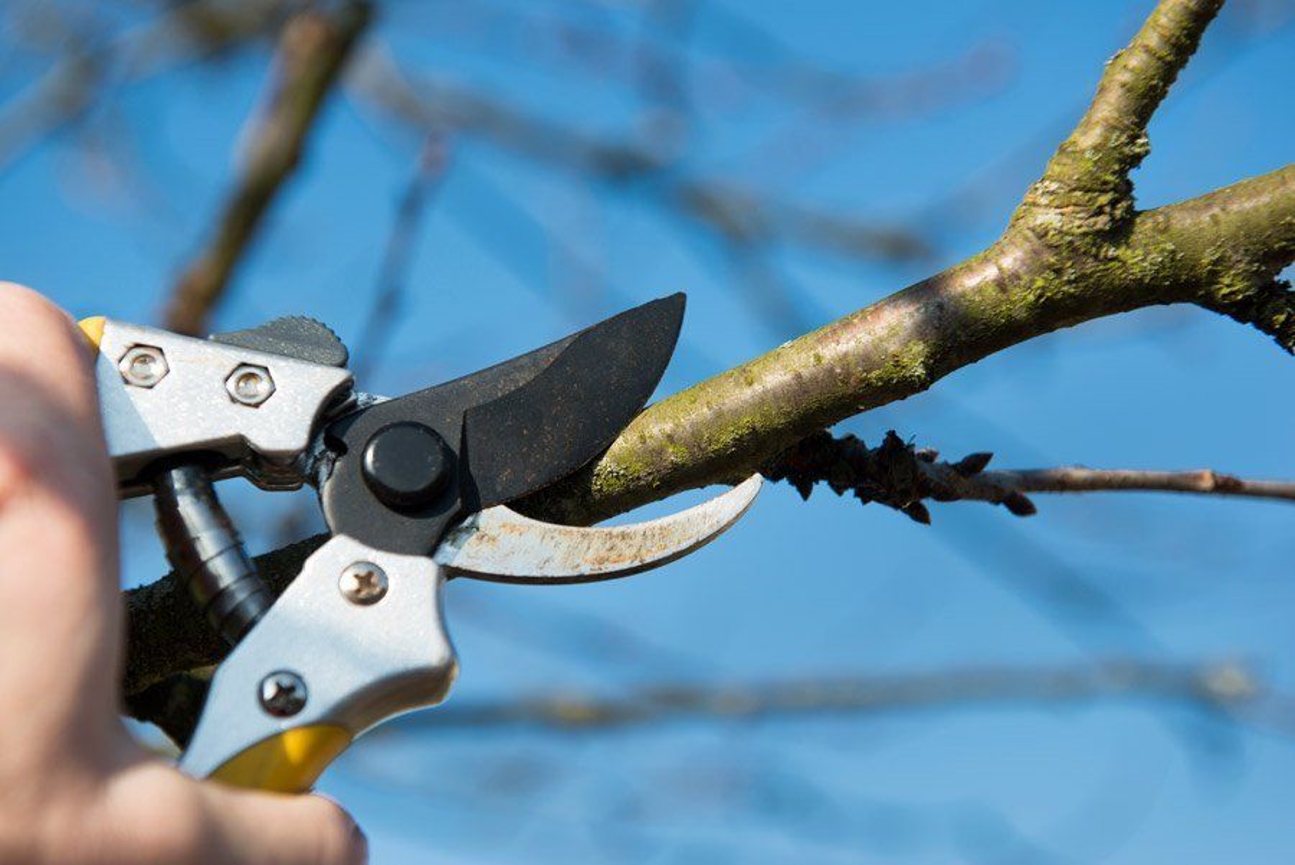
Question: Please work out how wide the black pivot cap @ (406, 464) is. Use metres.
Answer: 0.018 metres.

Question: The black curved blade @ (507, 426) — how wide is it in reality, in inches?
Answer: 1.0 inches.

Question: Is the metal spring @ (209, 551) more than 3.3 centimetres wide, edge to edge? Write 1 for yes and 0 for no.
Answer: 0

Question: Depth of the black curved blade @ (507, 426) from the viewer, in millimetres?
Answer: 409 millimetres.

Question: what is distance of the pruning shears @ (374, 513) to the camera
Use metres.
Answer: 0.399 metres.

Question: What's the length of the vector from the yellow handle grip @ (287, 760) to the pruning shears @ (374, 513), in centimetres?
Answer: 6.3 centimetres.

